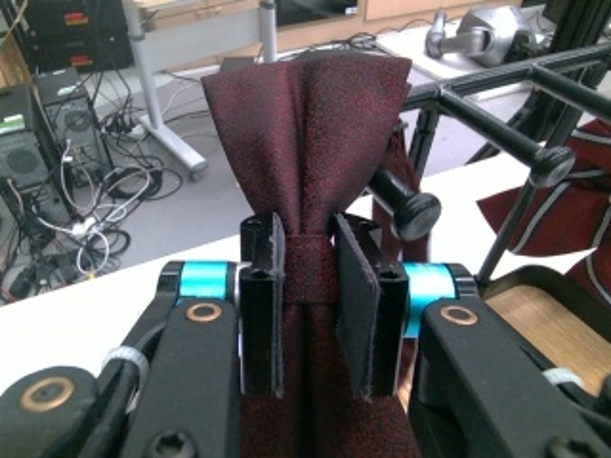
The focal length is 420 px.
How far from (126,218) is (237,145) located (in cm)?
140.9

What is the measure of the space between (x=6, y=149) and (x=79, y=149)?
0.289 meters

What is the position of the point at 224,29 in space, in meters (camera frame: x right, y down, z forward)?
(-0.338, -0.823, 1.680)

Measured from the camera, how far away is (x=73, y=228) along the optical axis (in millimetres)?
1294

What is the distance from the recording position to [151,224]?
1349 mm

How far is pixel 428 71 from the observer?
2.269m

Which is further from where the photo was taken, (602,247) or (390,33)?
(390,33)

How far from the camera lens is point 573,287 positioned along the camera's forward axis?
0.973ft

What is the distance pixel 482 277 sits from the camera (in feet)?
0.953

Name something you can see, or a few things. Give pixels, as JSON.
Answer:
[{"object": "dark red bow tie", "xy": [306, 123]}]

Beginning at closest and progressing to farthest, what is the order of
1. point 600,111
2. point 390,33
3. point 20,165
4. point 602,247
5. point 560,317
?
point 600,111, point 602,247, point 560,317, point 20,165, point 390,33

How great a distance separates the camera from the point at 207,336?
0.062m

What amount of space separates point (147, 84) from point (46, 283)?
0.833m

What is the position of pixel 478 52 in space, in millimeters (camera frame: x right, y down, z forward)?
(872, -900, 2191)

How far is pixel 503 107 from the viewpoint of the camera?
1.991 metres

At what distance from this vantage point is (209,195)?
57.87 inches

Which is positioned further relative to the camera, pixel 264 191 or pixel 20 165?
pixel 20 165

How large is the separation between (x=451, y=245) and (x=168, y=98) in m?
2.009
